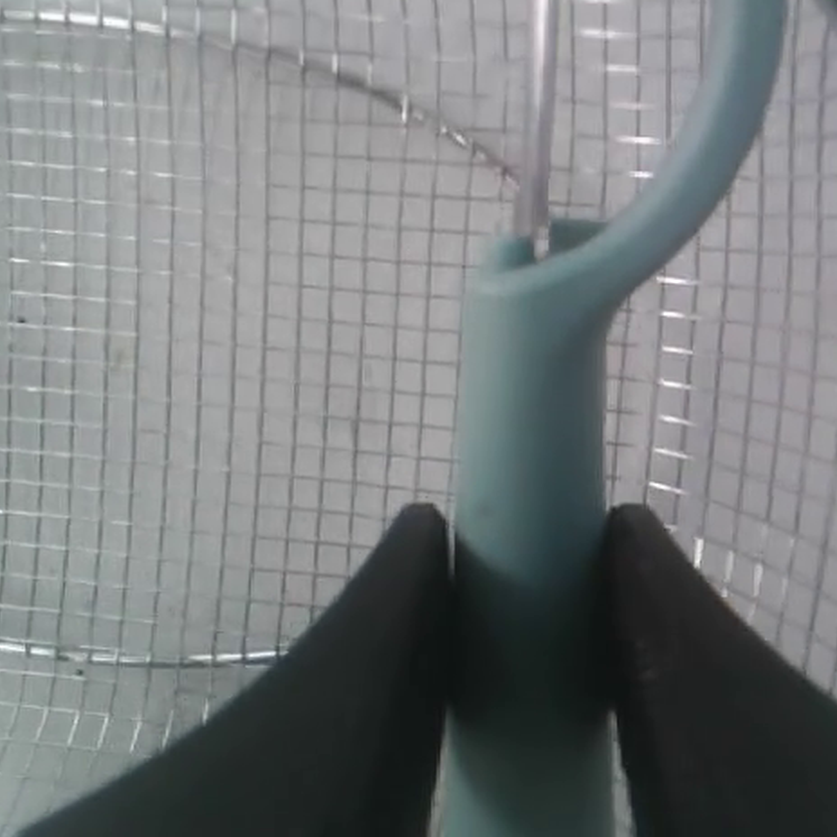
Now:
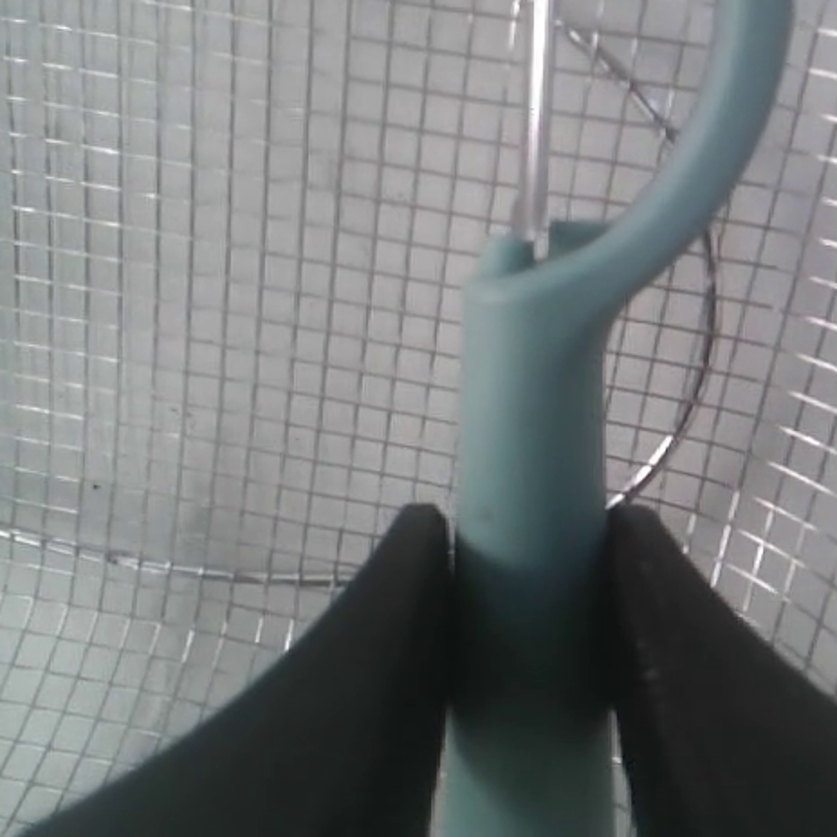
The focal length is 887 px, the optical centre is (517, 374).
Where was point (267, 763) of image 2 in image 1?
on the gripper
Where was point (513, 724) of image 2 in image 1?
moved
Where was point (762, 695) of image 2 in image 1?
on the gripper
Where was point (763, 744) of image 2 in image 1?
on the gripper
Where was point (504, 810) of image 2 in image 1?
moved
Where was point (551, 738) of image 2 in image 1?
moved
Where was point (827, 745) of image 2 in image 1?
on the gripper
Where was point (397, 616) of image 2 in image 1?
on the gripper
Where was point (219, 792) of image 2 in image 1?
on the gripper
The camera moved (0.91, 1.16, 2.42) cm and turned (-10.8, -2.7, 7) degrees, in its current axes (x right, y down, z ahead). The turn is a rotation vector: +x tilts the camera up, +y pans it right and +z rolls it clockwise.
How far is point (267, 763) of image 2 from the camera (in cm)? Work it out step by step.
Match in image 1: it moves with the camera, so can't triangulate
Depth ≈ 6.7 cm
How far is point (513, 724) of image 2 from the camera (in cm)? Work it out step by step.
Match in image 1: it moved, so can't triangulate
Depth ≈ 10.4 cm
